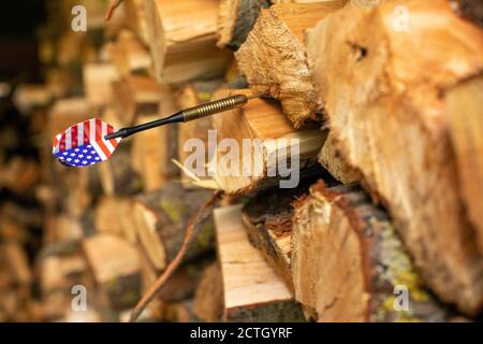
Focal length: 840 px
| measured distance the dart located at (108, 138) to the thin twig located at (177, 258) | 5.5 inches |
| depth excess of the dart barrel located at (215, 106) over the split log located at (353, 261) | 3.4 inches |
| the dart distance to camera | 22.2 inches |
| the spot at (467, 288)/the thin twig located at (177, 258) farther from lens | the thin twig located at (177, 258) |
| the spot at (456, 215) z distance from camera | 17.8 inches |
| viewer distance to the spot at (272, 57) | 22.3 inches |
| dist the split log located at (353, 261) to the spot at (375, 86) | 4.0 inches |
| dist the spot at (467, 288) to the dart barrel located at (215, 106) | 8.3 inches |
